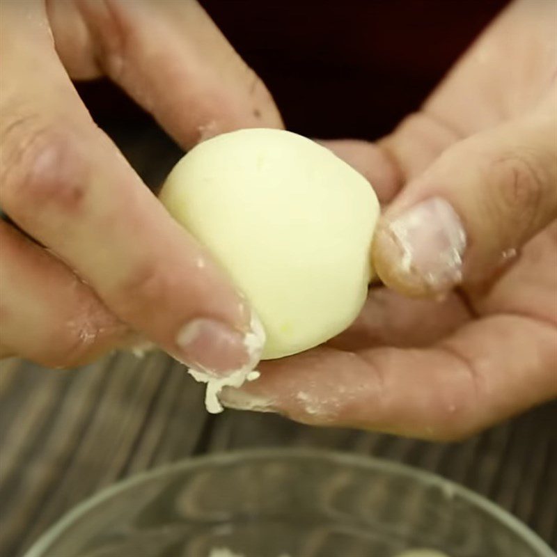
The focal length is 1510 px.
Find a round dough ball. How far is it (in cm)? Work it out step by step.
Pixel: (281, 229)
Opposite edges: (214, 137), (350, 323)
Size in the image = √((350 − 214)² + (323 − 137)²) = 230 px
True size ≈ 4.4 cm
Depth = focal length × true size ÷ size in the image = 1510 × 4.4 ÷ 230 = 28.9 cm
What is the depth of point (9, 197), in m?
0.26
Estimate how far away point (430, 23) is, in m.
0.43
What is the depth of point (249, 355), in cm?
27.3
